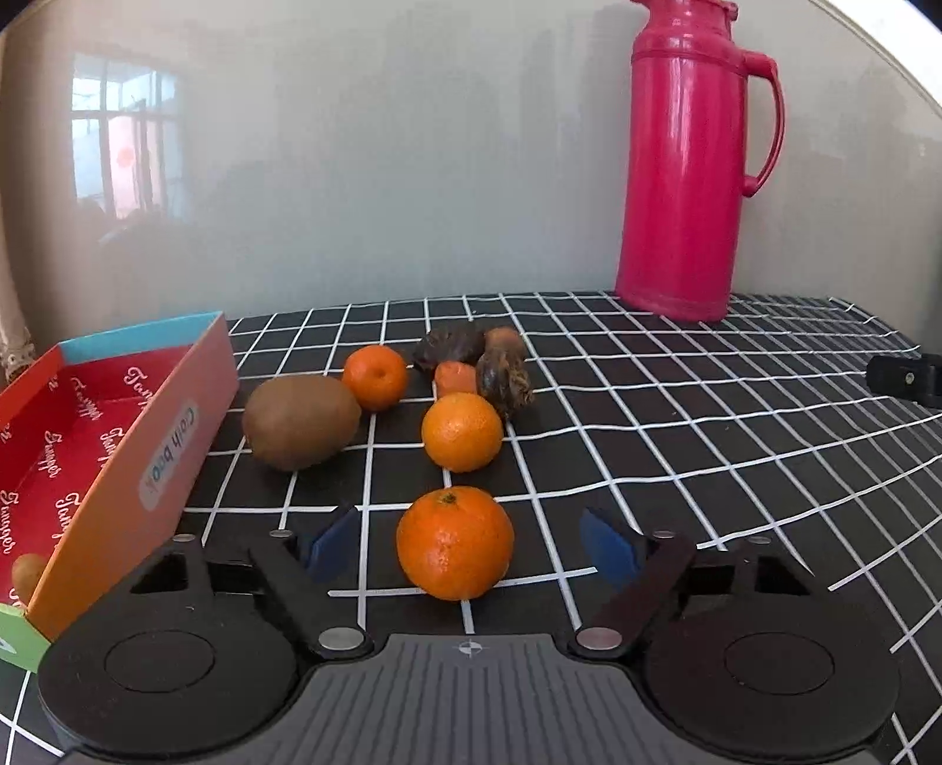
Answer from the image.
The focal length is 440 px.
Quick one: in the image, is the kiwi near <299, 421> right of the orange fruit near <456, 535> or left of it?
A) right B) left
B)
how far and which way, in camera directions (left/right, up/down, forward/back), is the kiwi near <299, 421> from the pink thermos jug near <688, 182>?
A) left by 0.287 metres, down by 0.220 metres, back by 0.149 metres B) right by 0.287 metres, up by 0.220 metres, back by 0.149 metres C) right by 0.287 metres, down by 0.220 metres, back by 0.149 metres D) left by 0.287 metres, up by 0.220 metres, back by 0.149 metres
A)
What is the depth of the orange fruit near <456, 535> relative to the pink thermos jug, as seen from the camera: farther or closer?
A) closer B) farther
A)
